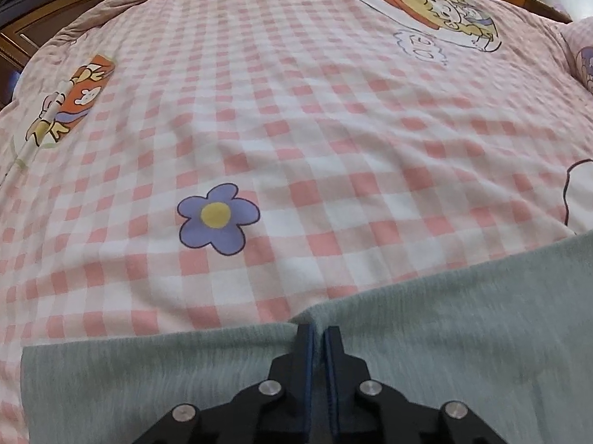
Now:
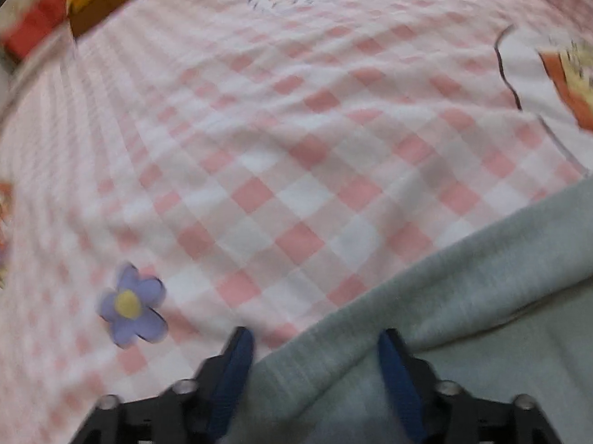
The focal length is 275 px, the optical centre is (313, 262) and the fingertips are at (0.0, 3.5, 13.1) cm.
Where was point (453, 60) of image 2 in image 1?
[535, 167]
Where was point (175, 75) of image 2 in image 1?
[317, 62]
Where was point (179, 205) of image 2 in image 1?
[301, 161]
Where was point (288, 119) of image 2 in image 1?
[410, 148]
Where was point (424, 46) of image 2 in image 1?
[519, 146]
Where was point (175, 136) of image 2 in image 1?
[307, 112]
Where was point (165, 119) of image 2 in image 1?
[300, 93]
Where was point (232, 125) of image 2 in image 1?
[365, 128]
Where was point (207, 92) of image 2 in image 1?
[344, 93]
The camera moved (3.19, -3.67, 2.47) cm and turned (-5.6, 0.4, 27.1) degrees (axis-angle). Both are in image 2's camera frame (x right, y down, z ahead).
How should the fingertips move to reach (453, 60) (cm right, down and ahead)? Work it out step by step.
In image 1: (535, 167)
Lens distortion: too large to triangulate
Depth ≈ 14.1 cm
Right of the camera ≈ 10.2 cm
Down from the camera ≈ -14.8 cm
Offset = (right, down, depth) - fingertips = (10.2, -14.8, 14.1) - (0.0, 3.5, 13.1) = (10.2, -18.3, 1.0) cm
Is that point where the fingertips would close? no
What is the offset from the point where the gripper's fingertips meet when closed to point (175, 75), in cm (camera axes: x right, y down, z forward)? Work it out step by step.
In image 1: (317, 62)
Lens distortion: too large to triangulate
Depth ≈ 19.6 cm
Right of the camera ≈ -13.4 cm
Down from the camera ≈ -18.2 cm
Offset = (right, down, depth) - fingertips = (-13.4, -18.2, 19.6) - (0.0, 3.5, 13.1) = (-13.4, -21.7, 6.5) cm
Is that point where the fingertips would close? no
